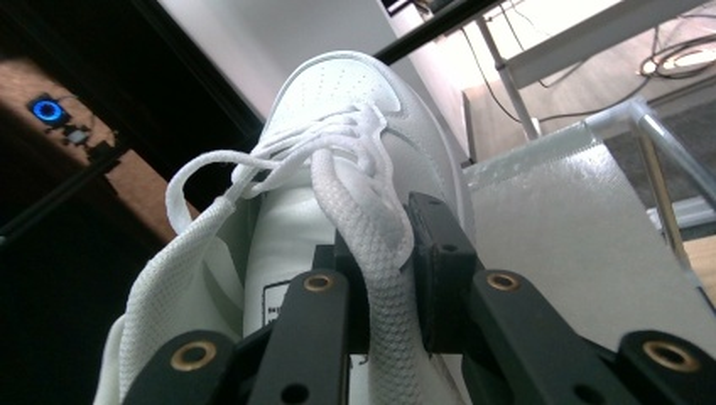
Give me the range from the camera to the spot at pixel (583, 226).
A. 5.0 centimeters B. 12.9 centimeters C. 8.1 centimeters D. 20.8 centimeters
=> D
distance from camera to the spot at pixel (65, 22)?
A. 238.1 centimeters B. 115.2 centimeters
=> B
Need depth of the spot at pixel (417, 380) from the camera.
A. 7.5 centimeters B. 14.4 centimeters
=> A
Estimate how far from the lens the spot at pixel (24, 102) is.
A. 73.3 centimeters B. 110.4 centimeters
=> B
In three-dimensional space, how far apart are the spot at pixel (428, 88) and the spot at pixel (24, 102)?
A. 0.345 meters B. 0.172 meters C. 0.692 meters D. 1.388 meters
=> D
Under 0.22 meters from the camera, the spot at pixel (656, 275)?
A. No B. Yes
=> B
